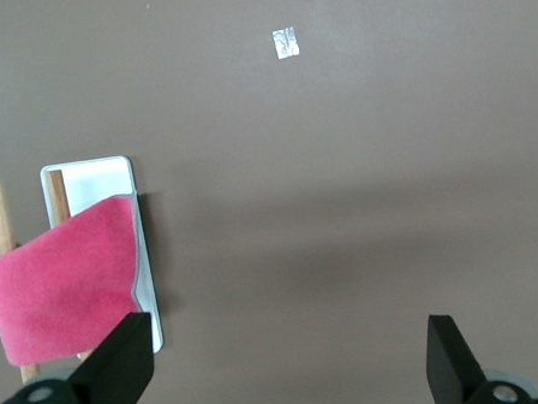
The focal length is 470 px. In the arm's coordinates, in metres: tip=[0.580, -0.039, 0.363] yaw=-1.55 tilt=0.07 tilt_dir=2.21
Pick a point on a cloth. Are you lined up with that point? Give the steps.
Cloth: at (60, 280)
Spot straight below the gripper: (330, 159)
Error right in the picture: about -0.253 m
Error up in the picture: about -0.094 m
Picture right, in the arm's axes = (cos(yaw), sin(yaw)) = (cos(-1.55), sin(-1.55)) = (0.021, -1.000)
Picture up, in the arm's axes = (-sin(yaw), cos(yaw)) = (1.000, 0.021)
Move = error right * picture right + error up * picture up = -0.253 * (0.021, -1.000) + (-0.094) * (1.000, 0.021) = (-0.099, 0.251) m
Goal = tip + move = (0.580, -0.039) + (-0.099, 0.251) = (0.481, 0.212) m
Length of the move = sqrt((-0.099)^2 + 0.251^2) = 0.270 m
Lined up (within 0.02 m)? 0.270 >= 0.02, so no
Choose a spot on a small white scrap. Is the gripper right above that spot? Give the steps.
Small white scrap: at (287, 43)
Spot straight below the gripper: (330, 159)
Error right in the picture: about -0.046 m
Error up in the picture: about 0.132 m
Picture right, in the arm's axes = (cos(yaw), sin(yaw)) = (cos(-1.55), sin(-1.55)) = (0.021, -1.000)
Picture up, in the arm's axes = (-sin(yaw), cos(yaw)) = (1.000, 0.021)
Move = error right * picture right + error up * picture up = -0.046 * (0.021, -1.000) + 0.132 * (1.000, 0.021) = (0.131, 0.049) m
Goal = tip + move = (0.580, -0.039) + (0.131, 0.049) = (0.711, 0.010) m
Length of the move = sqrt(0.131^2 + 0.049^2) = 0.140 m
Lined up (within 0.02 m)? 0.140 >= 0.02, so no
